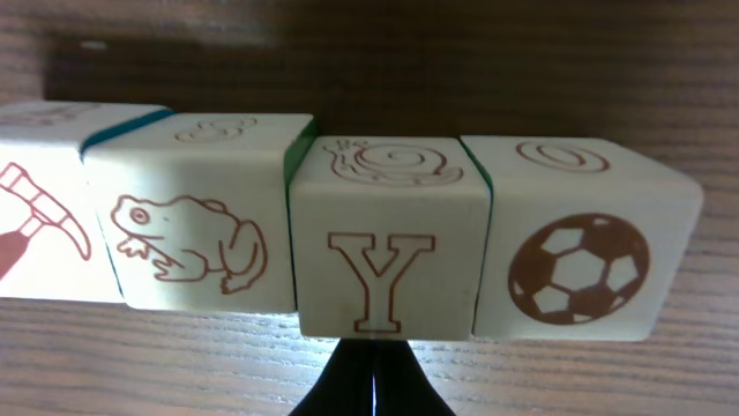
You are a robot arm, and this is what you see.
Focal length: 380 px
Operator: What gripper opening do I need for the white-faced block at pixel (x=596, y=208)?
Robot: 0.030 metres
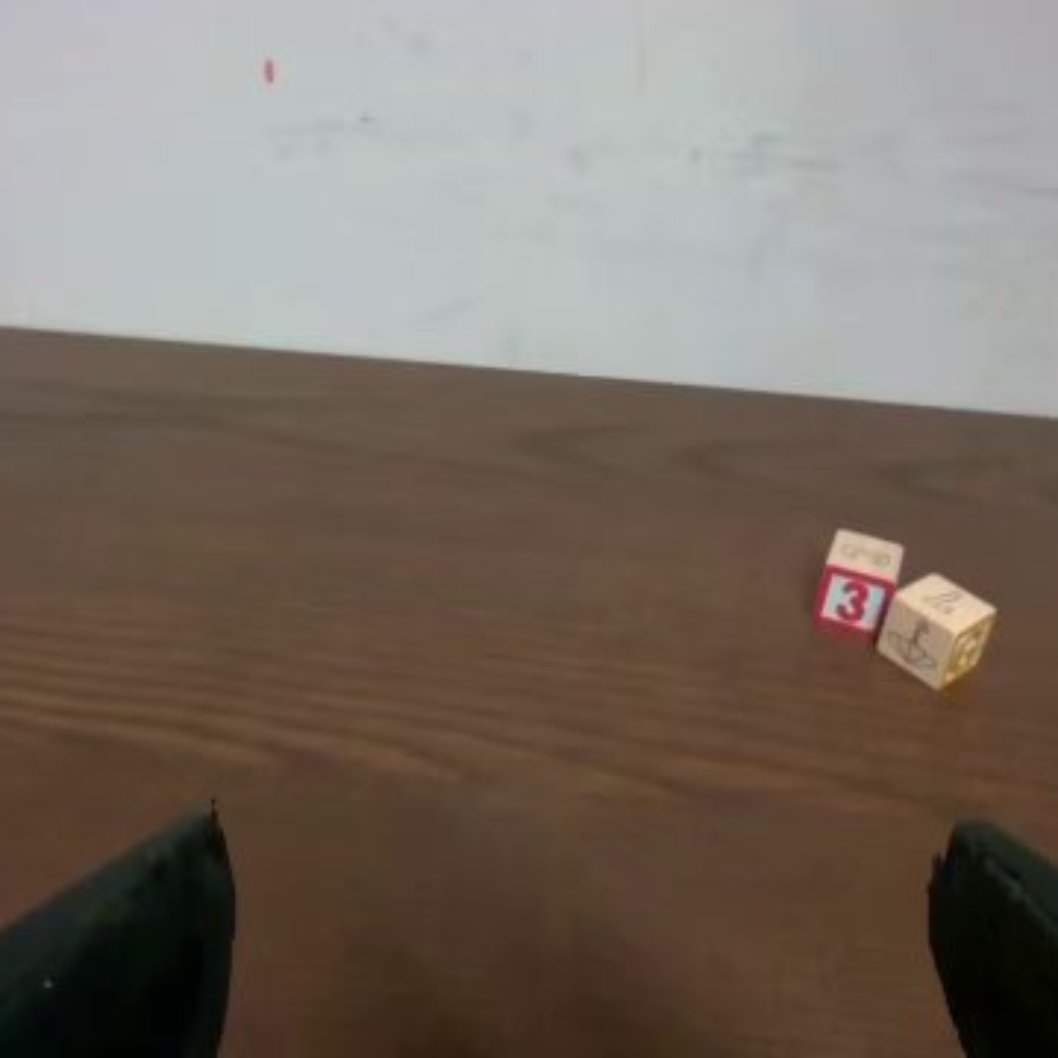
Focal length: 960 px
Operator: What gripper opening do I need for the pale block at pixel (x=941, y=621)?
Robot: 0.041 metres
